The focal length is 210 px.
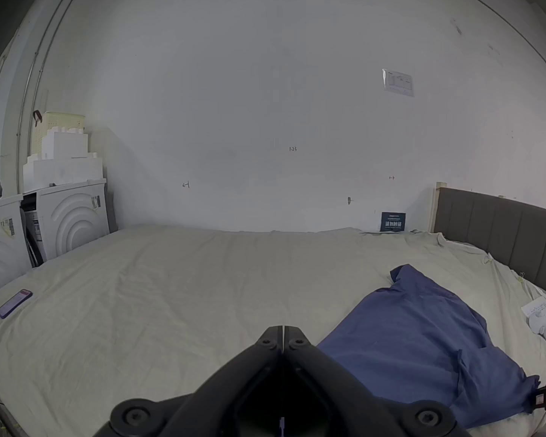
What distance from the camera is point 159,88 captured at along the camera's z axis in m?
1.13

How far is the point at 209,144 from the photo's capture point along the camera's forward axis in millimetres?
1194

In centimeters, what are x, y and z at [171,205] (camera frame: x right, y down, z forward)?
(-65.2, -8.9, 127.8)

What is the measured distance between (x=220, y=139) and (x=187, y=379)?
1184mm

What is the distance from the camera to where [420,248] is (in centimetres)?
82.8

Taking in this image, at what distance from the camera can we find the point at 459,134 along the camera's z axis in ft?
3.46

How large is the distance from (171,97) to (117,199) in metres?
0.80

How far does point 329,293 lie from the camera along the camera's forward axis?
1.748 feet

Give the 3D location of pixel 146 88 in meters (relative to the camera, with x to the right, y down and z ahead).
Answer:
(-0.864, -0.903, 1.128)

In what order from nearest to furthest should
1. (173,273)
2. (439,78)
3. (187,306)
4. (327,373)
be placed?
(327,373) < (187,306) < (173,273) < (439,78)

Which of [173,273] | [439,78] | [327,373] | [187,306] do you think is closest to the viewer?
[327,373]

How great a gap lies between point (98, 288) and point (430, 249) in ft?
4.25

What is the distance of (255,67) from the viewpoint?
108.5 cm

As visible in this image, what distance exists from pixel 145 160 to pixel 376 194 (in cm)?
148.5

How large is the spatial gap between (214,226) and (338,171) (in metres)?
0.81

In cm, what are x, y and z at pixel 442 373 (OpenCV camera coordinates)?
(29.7, 26.7, 22.5)

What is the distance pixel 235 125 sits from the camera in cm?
116.5

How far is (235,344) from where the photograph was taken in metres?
0.35

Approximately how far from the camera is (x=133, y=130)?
1.19 m

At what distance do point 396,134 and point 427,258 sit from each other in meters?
0.80

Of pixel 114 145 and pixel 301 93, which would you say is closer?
pixel 301 93

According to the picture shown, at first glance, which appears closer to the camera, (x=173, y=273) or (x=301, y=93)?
(x=173, y=273)
